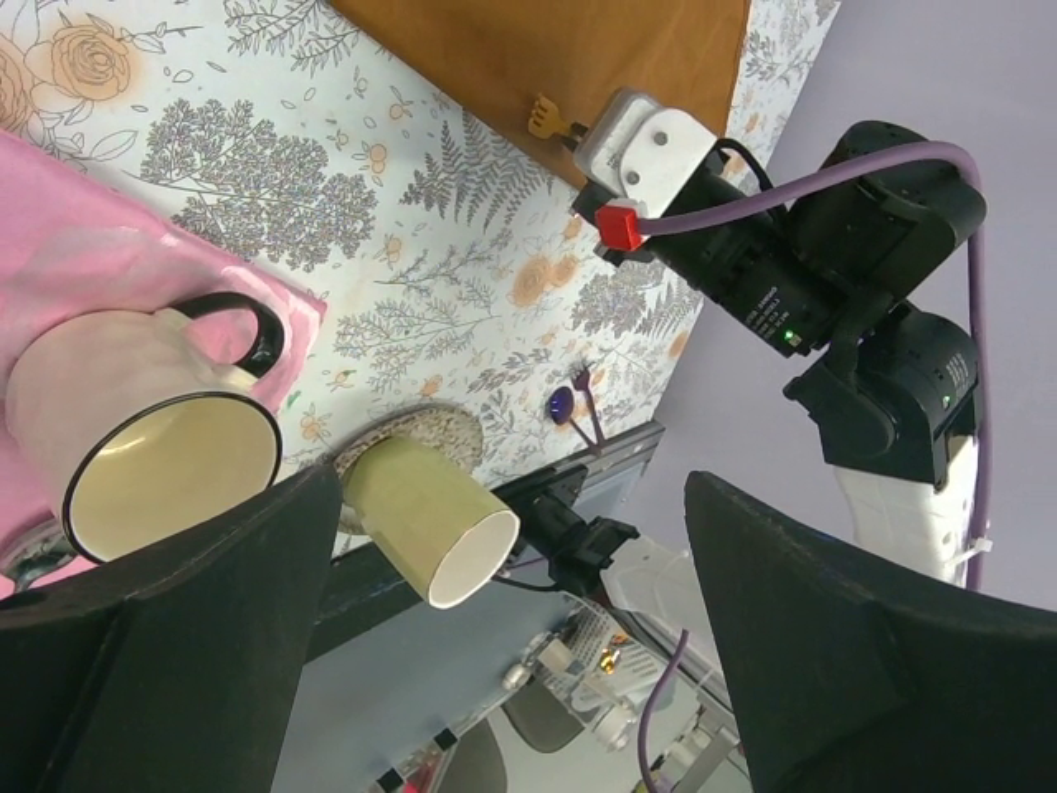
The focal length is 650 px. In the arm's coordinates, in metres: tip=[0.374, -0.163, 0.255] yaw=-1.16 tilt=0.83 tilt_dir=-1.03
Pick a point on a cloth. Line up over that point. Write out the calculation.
Cloth: at (83, 251)
Where the gripper would land: (115, 190)
Offset right in the picture ~ -0.021 m
Offset up in the picture ~ -0.018 m
Picture right, in the arm's axes = (cos(yaw), sin(yaw)) = (cos(-1.16), sin(-1.16)) = (0.399, -0.917)
Picture up, in the arm's axes = (-sin(yaw), cos(yaw)) = (0.917, 0.399)
Move = offset right * picture right + offset up * picture up = -0.021 * (0.399, -0.917) + (-0.018) * (0.917, 0.399) = (-0.025, 0.012) m
New position = tip + move = (0.374, -0.163) + (-0.025, 0.012) = (0.349, -0.151) m
Length of the move = sqrt((-0.025)**2 + 0.012**2) = 0.028 m
Lined up already (within 0.02 m)? 0.028 >= 0.02, so no
